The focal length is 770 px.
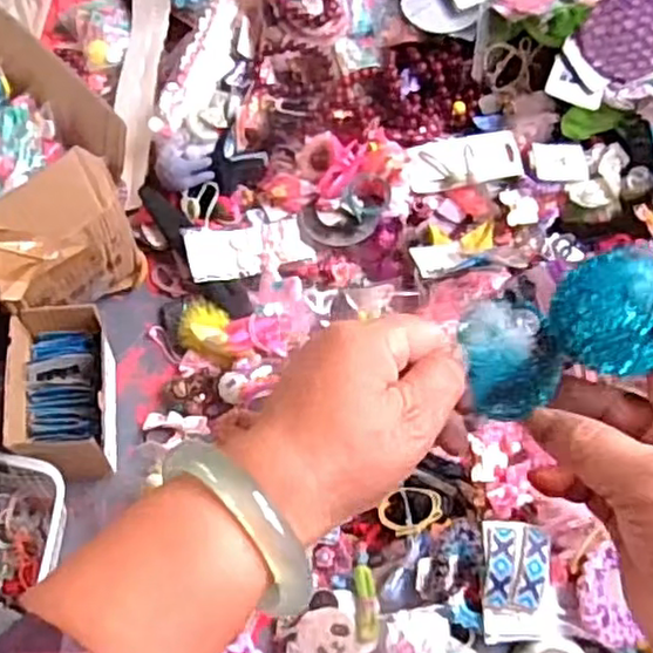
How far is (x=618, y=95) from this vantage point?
0.904 meters

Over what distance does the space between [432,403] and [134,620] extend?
133 millimetres

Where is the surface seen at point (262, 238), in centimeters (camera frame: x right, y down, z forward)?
(-7.7, -10.4, 89.9)

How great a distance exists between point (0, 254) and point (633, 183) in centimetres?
70.8

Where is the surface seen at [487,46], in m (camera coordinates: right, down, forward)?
(0.199, -0.350, 0.966)

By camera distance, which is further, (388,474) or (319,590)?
(319,590)

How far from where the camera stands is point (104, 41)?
99.6 centimetres

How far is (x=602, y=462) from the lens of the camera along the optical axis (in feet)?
0.961

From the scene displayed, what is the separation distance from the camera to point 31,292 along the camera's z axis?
2.315 feet

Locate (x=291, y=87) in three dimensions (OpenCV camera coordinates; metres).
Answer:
(-0.043, -0.290, 0.918)

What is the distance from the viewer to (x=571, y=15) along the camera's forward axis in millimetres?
916

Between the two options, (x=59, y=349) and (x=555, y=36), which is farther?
(x=555, y=36)

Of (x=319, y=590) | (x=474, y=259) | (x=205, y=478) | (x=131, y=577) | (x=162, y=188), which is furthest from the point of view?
(x=162, y=188)

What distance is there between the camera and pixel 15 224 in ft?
2.148

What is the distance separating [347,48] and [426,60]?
10.4cm

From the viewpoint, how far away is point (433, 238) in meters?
0.873

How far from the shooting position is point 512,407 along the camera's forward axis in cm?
34.7

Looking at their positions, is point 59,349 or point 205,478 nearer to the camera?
point 205,478

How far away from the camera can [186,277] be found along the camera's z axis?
0.883m

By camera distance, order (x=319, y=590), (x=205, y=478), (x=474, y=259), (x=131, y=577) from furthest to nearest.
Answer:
(x=474, y=259) → (x=319, y=590) → (x=205, y=478) → (x=131, y=577)

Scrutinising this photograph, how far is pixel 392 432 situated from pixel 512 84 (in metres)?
0.788

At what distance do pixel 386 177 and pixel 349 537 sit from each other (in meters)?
0.408

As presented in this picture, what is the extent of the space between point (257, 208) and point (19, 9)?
16.82 inches
